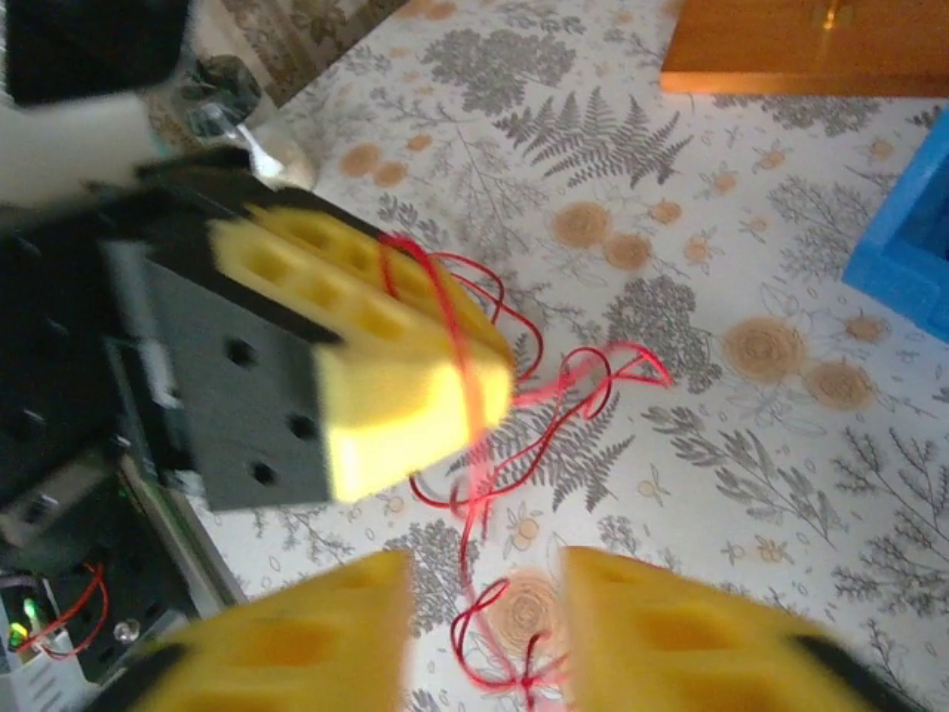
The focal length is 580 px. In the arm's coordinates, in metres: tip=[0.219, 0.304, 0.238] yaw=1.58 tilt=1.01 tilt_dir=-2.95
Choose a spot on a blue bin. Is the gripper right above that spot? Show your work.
Blue bin: pixel (897, 266)
Going straight down, the gripper lands at: (611, 660)
Offset right in the image ≈ 0.158 m
Offset up in the image ≈ 0.156 m
Image right, in the arm's axes = (cos(yaw), sin(yaw)) = (cos(1.58), sin(1.58)) = (-0.009, 1.000)
Image up, in the arm's axes = (-sin(yaw), cos(yaw)) = (-1.000, -0.009)
Move = offset right * image right + offset up * image up = 0.158 * (-0.009, 1.000) + 0.156 * (-1.000, -0.009) = (-0.157, 0.157) m
New position = tip + move = (0.219, 0.304) + (-0.157, 0.157) = (0.062, 0.461) m
Distance to move = sqrt((-0.157)^2 + 0.157^2) = 0.222 m
Lined up (within 0.02 m)? 0.222 >= 0.02, so no
